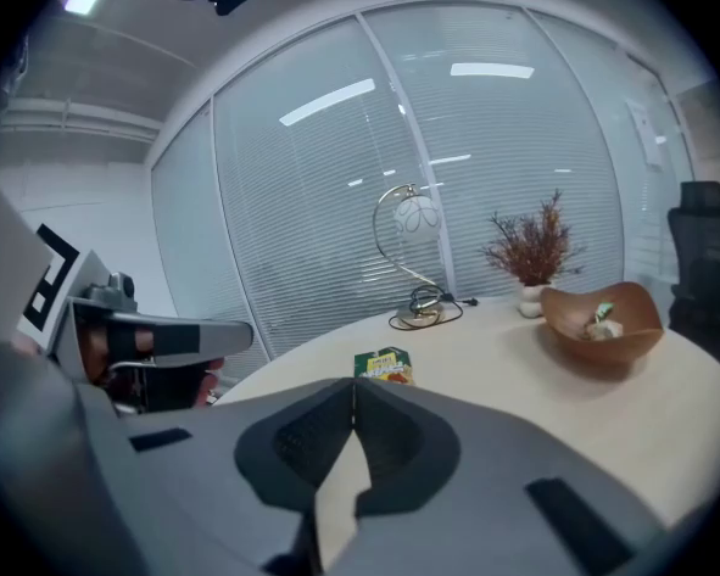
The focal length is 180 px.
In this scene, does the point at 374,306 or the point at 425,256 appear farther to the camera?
the point at 374,306

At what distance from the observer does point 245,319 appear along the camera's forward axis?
3.353 feet

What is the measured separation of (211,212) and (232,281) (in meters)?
0.462

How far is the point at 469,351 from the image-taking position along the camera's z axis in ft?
1.089

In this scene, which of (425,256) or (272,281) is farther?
(272,281)

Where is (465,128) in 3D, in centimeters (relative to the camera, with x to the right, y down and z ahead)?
(43.1, -63.8, 53.8)

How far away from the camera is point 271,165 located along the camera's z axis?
75.9 cm

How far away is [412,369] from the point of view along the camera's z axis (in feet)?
1.089

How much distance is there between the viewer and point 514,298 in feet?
1.561

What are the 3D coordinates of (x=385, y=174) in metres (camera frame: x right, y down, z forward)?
(0.106, -0.461, 0.673)

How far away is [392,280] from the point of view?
0.772 m

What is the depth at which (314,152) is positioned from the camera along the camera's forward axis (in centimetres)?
70.5

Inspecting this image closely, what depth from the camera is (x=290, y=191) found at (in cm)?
77.3

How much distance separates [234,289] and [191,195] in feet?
2.487

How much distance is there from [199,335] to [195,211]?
1.407m

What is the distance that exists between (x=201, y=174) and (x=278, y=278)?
3.039ft

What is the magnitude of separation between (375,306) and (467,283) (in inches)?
15.73

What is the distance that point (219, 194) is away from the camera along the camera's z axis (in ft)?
2.802

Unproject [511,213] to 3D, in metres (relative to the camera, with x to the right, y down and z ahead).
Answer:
(0.605, -0.293, 0.586)

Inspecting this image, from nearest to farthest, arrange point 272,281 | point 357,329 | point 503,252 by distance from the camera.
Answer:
point 503,252 → point 357,329 → point 272,281

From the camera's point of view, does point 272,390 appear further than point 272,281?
No

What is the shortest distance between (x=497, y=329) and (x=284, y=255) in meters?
0.887

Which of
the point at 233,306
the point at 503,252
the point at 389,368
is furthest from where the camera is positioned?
the point at 233,306
